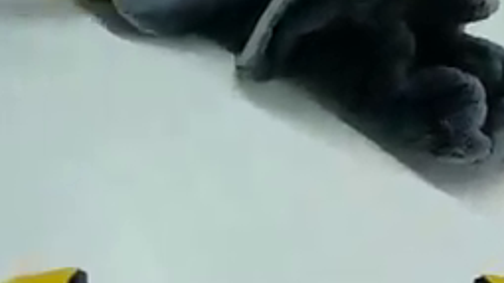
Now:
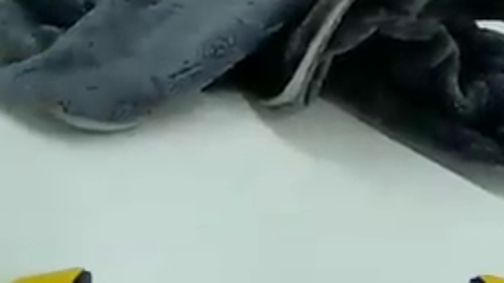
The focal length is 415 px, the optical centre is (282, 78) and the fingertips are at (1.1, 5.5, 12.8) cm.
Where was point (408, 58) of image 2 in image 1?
[364, 57]
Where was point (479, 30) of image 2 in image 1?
[455, 35]
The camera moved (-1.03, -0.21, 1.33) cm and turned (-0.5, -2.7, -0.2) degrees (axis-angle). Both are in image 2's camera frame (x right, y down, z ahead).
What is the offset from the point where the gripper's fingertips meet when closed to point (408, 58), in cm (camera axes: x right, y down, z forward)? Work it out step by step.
In image 1: (364, 57)
Lens distortion: too large to triangulate
Depth: about 24.5 cm
Right of the camera: about 7.7 cm
Down from the camera: about -1.2 cm
Offset = (right, down, depth) - fingertips = (7.7, -1.2, 24.5) - (1.1, 5.5, 12.8) = (6.6, -6.7, 11.7) cm
Between the fingers? no
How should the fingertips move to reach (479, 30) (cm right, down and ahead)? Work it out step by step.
In image 1: (455, 35)
Lens distortion: too large to triangulate
Depth: about 25.2 cm
Right of the camera: about 13.0 cm
Down from the camera: about -3.2 cm
Offset = (right, down, depth) - fingertips = (13.0, -3.2, 25.2) - (1.1, 5.5, 12.8) = (11.9, -8.7, 12.4) cm
Between the fingers? no
